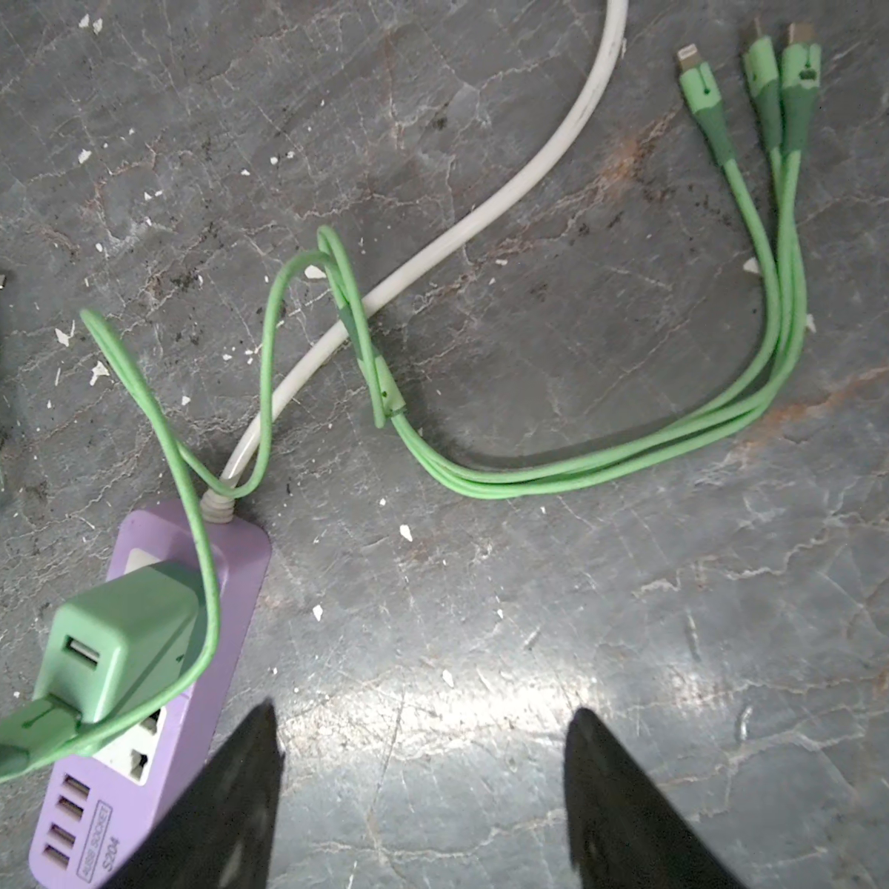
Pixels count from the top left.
Sorting the image centre and the lead at (x=782, y=308) by x ascending, which comes first, the object or the centre? the centre
With y measured downward from the top of the image, whose center has the higher y number, the purple strip at (x=240, y=569) or the lead at (x=782, y=308)? the purple strip
In the camera image, which way does the gripper travel when it goes straight from the lead at (x=782, y=308) over to the green adapter at (x=119, y=639): right or left? left
In a top-bottom mirrored copy of this photo, which side shows the green adapter at (x=119, y=639), right or left? left
If a tag for the gripper must sit beside it facing the purple strip at (x=240, y=569), should it go on the gripper's left or right side? left
